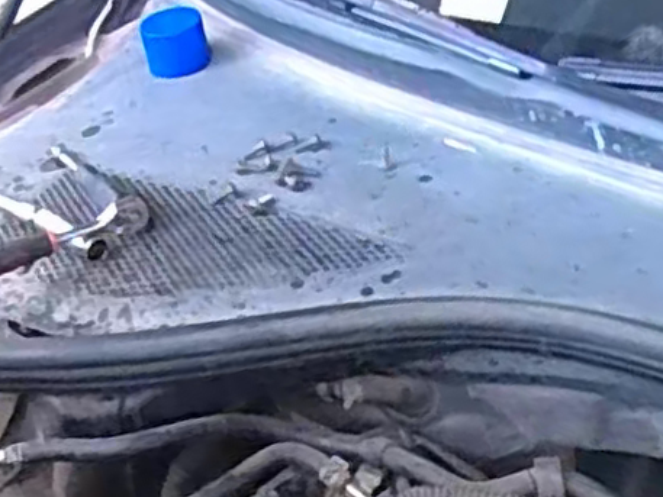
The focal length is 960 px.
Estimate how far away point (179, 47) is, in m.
0.950
